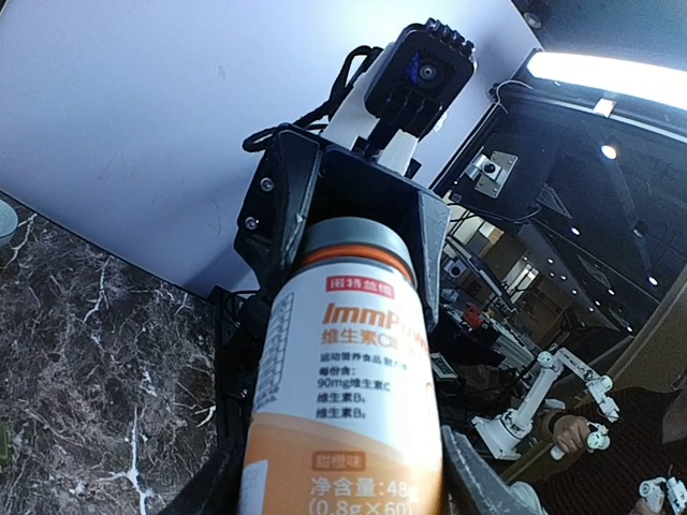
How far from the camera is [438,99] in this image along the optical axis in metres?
0.15

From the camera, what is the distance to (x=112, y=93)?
54.6 centimetres

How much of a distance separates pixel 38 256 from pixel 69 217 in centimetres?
19.2

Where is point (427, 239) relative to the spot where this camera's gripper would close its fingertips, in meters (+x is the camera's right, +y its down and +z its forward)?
(0.038, -0.062, 0.065)

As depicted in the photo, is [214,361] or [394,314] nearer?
[394,314]

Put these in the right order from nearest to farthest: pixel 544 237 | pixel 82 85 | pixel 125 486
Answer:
pixel 125 486
pixel 82 85
pixel 544 237

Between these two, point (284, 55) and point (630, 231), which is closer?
point (284, 55)

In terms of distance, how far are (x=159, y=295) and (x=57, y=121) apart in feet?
1.31

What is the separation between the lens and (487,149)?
78.4 cm

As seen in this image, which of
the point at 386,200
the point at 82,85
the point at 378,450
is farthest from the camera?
the point at 82,85

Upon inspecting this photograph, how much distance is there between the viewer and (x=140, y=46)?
52.2 cm

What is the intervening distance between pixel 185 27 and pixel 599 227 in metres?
5.27

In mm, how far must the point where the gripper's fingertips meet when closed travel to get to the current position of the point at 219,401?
477

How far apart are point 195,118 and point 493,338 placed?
386.1cm

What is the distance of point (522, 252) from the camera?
203.60 inches

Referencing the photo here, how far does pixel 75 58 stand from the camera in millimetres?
492

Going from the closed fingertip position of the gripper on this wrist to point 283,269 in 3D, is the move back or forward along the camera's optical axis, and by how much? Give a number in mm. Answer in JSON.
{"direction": "forward", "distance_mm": 24}

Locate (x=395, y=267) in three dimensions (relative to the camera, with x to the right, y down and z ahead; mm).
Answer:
(20, 3, 120)

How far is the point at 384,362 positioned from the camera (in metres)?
0.09

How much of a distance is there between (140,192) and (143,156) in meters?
0.07

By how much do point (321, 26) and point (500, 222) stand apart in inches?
21.08

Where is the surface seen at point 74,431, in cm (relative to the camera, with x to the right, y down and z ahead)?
(-28.6, 19.0, 30.5)

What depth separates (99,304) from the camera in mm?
491

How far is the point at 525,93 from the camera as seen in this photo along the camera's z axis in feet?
2.10

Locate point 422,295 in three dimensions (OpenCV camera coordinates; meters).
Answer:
(0.033, 0.014, 0.137)

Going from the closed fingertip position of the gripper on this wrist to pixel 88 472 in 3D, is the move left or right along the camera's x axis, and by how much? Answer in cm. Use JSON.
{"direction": "left", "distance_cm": 25.8}

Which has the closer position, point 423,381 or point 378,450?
point 378,450
